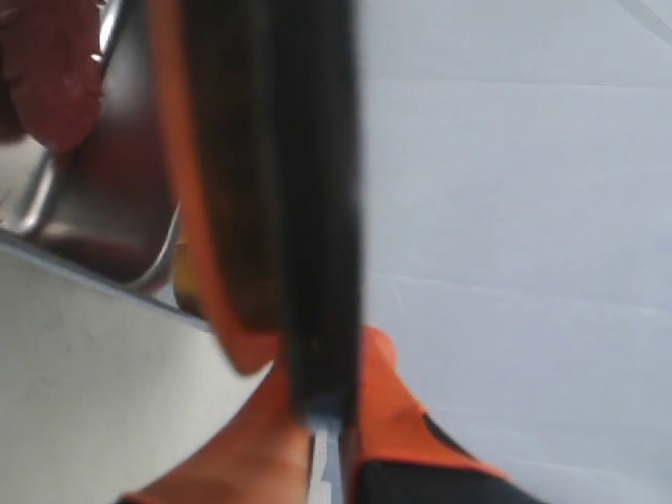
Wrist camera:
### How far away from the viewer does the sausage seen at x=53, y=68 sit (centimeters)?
15.4 cm or so.

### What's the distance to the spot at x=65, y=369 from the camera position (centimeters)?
Close to 20.5 cm.

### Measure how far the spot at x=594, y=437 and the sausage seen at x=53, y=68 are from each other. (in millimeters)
Roughly 764 mm.

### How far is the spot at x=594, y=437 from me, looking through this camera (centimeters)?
Roughly 70.5 cm from the viewpoint.

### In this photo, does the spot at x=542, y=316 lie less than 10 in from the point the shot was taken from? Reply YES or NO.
NO.

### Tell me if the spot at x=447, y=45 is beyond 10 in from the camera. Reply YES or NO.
YES.

